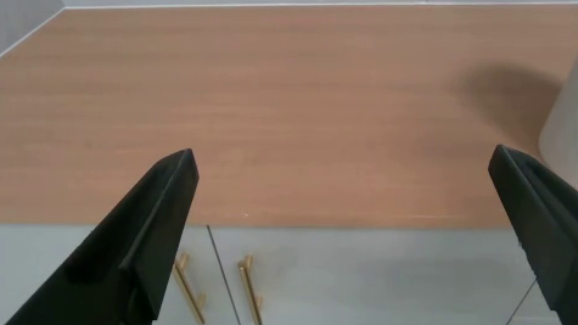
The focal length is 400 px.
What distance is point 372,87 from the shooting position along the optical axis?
0.597 m

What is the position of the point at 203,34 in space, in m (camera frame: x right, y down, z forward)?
(-0.161, -0.242, 0.768)

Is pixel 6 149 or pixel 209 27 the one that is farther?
pixel 209 27

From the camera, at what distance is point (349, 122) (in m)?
0.528

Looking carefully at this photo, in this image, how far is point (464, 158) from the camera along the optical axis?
1.509 ft

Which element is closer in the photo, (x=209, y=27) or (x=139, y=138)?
(x=139, y=138)

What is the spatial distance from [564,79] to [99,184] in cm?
67.6

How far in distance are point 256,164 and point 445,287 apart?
0.300 meters

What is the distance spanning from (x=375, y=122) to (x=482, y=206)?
7.17 inches

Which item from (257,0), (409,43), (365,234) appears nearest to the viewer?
(365,234)

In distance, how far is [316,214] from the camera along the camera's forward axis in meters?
0.408

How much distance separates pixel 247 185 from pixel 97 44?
1.645ft

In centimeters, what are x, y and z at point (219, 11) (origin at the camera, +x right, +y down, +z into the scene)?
(-14.7, -32.0, 85.9)

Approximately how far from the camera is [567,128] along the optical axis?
40.4 centimetres

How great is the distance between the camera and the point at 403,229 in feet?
1.333

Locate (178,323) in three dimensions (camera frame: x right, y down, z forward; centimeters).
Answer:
(-17.9, 26.0, 63.8)

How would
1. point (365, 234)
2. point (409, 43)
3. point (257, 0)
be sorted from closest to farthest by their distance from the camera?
1. point (365, 234)
2. point (409, 43)
3. point (257, 0)

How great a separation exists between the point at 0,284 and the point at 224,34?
53.9 centimetres

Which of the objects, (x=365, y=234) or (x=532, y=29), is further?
(x=532, y=29)

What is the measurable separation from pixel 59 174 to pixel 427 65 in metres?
0.554

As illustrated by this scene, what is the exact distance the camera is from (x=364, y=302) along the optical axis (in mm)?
550

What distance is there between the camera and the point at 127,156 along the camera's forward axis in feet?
1.642

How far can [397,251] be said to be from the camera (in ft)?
1.454
